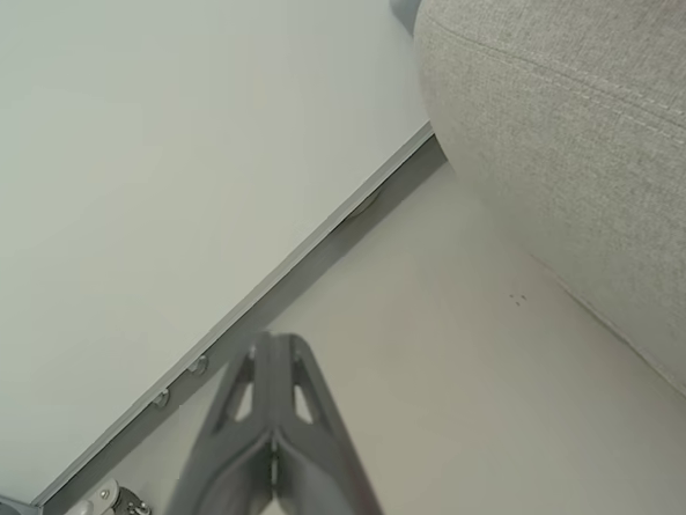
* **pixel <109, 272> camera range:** 71 centimetres
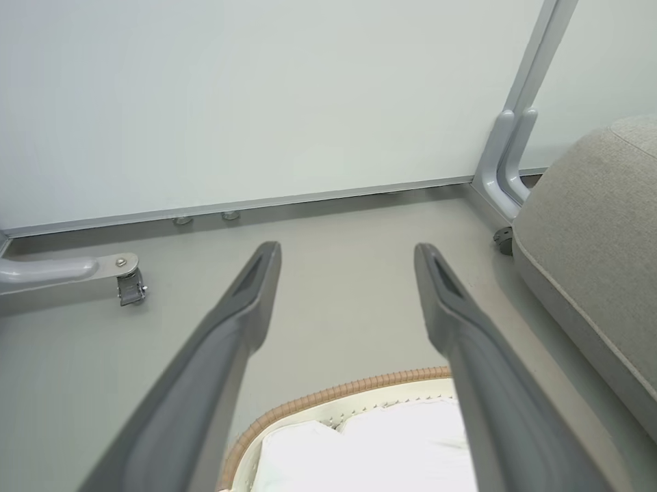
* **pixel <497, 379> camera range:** 6 centimetres
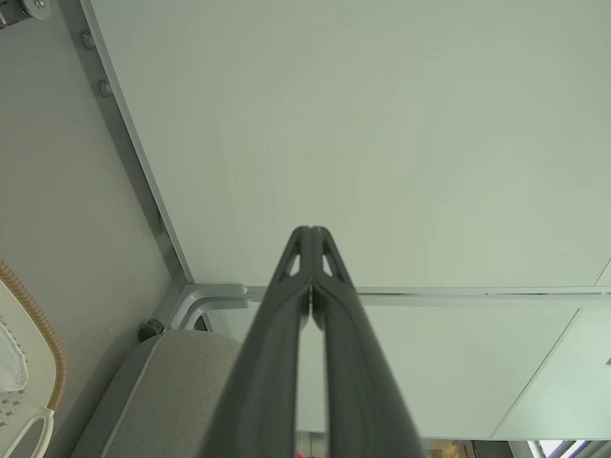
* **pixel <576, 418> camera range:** 124 centimetres
